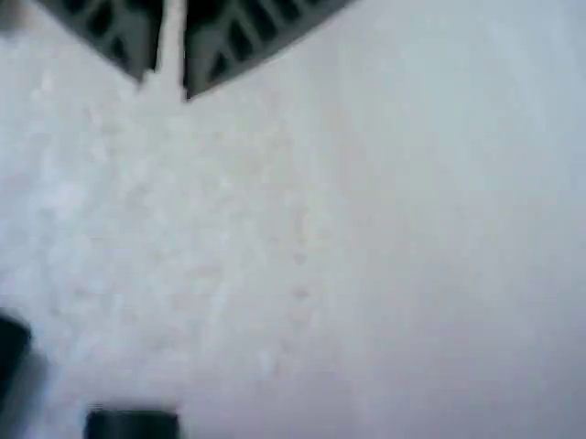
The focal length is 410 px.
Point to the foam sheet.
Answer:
(366, 230)

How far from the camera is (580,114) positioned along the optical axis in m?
0.193

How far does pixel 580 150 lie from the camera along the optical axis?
19.7 cm
